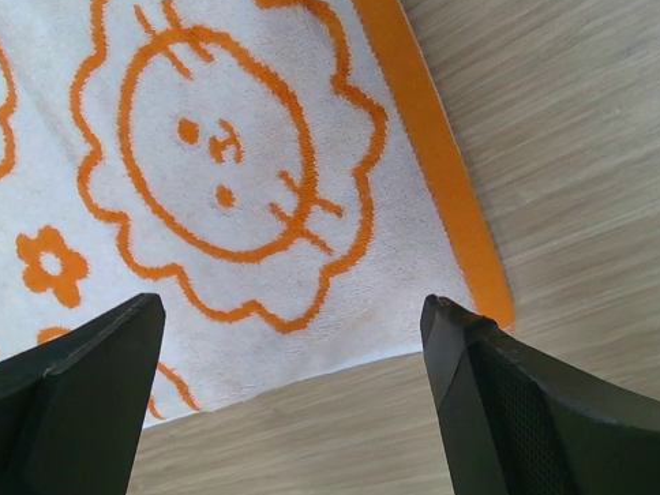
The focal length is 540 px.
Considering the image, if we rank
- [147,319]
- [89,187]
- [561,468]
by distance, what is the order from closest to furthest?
[561,468] → [147,319] → [89,187]

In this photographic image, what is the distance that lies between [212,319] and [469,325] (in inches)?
7.19

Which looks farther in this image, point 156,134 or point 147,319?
point 156,134

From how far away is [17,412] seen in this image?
0.07m

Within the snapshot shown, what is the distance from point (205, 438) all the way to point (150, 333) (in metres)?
0.20

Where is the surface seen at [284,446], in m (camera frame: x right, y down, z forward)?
(-0.026, 0.112, 0.300)

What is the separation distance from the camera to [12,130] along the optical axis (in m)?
0.26

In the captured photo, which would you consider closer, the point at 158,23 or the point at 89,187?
the point at 158,23

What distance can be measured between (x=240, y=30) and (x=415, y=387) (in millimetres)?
179

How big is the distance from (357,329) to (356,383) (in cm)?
3.3

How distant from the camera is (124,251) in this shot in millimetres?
273

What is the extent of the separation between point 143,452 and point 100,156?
7.66 inches

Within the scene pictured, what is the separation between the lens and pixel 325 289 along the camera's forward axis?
24.9cm

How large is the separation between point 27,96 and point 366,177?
0.564 ft

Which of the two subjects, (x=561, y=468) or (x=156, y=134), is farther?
(x=156, y=134)

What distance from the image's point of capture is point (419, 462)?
10.95 inches

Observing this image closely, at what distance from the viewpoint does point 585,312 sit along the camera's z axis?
0.22m

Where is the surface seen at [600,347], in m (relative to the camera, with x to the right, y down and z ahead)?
(0.112, 0.041, 0.227)

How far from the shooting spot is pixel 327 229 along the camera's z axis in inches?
9.32

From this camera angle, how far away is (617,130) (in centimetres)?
19.3

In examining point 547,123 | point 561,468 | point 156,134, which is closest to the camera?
point 561,468

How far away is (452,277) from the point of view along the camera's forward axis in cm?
22.6

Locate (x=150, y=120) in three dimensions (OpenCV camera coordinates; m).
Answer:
(-0.082, -0.058, 0.239)
